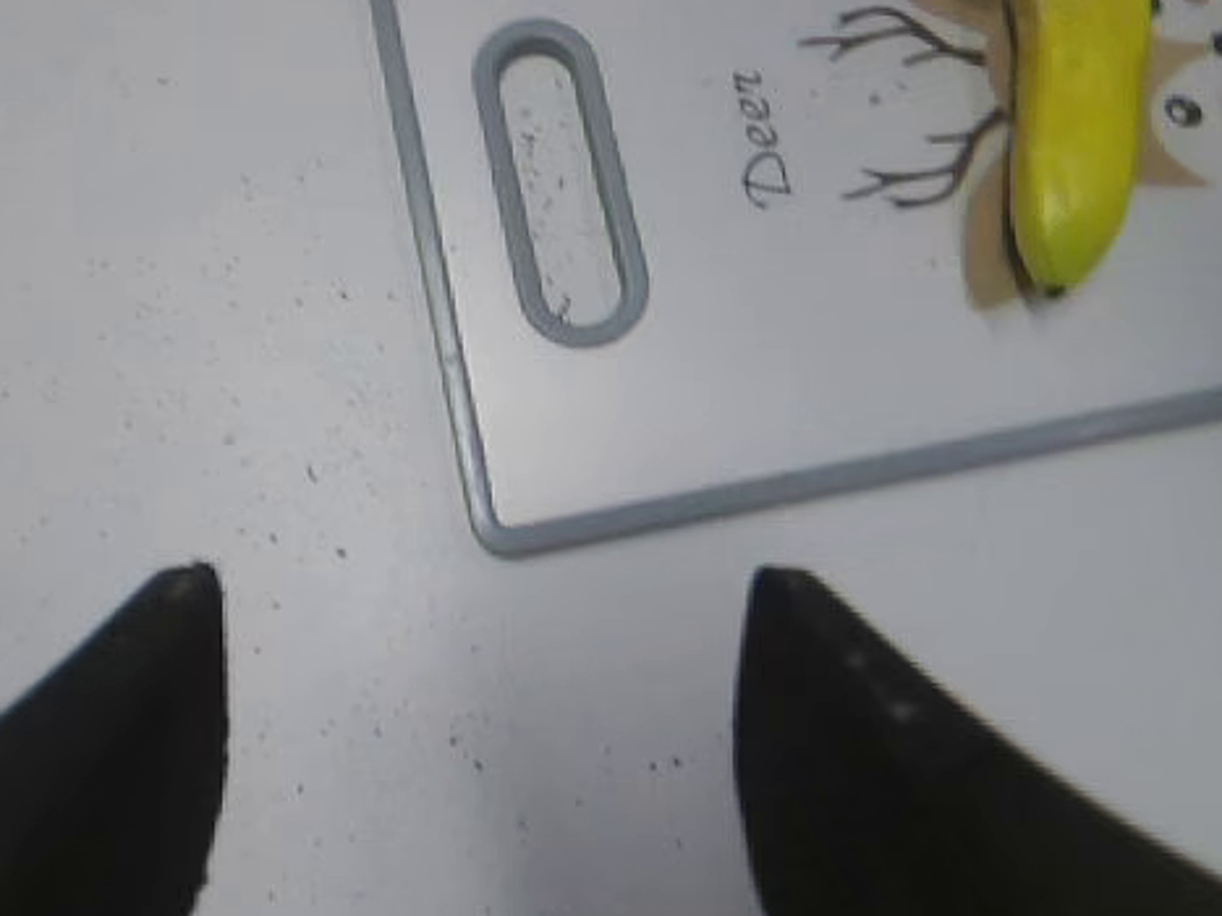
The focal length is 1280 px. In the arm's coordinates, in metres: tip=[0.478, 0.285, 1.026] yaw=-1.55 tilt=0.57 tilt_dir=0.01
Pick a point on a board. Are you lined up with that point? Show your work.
Board: at (713, 414)
Going straight down, the gripper lands at: (461, 623)
Error right in the picture ~ 0.073 m
Error up in the picture ~ 0.060 m
Picture right, in the arm's axes = (cos(yaw), sin(yaw)) = (cos(-1.55), sin(-1.55)) = (0.021, -1.000)
Picture up, in the arm's axes = (-sin(yaw), cos(yaw)) = (1.000, 0.021)
Move = error right * picture right + error up * picture up = 0.073 * (0.021, -1.000) + 0.060 * (1.000, 0.021) = (0.062, -0.072) m
Goal = tip + move = (0.478, 0.285) + (0.062, -0.072) = (0.540, 0.213) m
Distance to move = sqrt(0.062**2 + (-0.072)**2) = 0.095 m
Lined up (within 0.02 m)? 0.095 >= 0.02, so no
